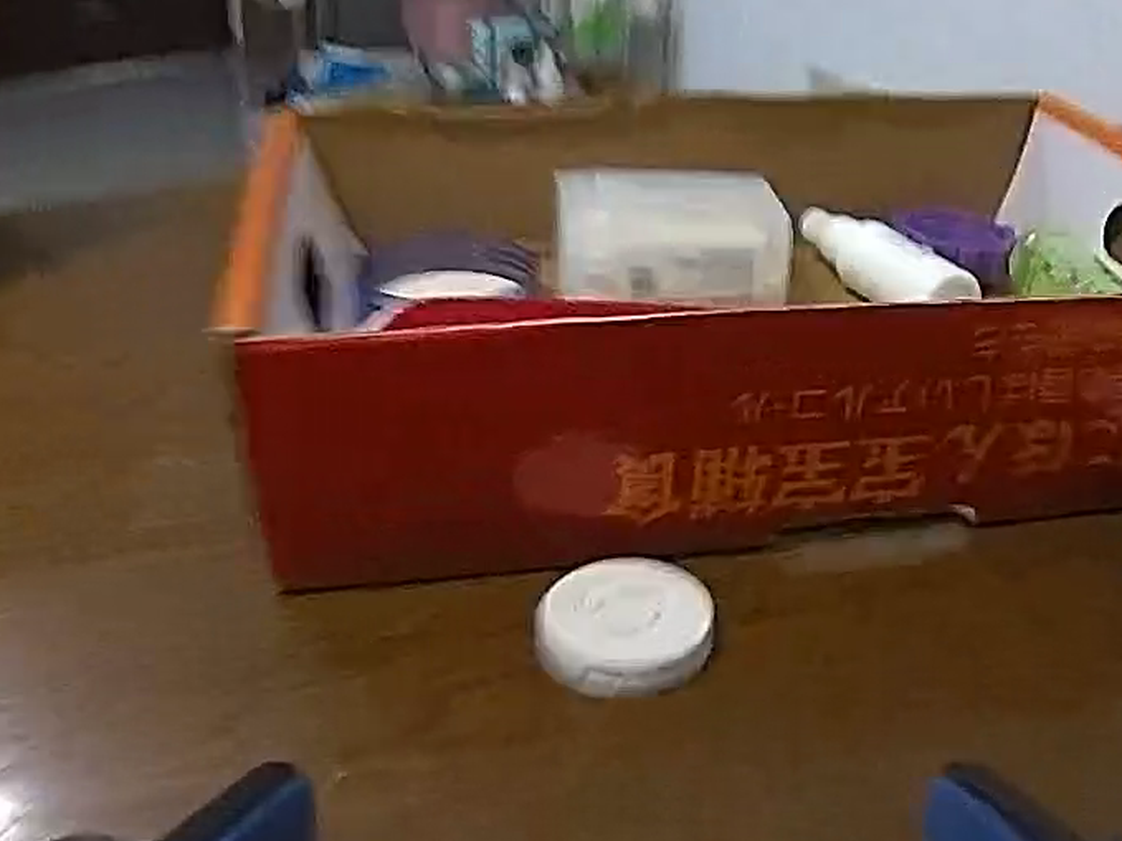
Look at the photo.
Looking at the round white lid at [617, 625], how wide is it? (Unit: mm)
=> 41 millimeters
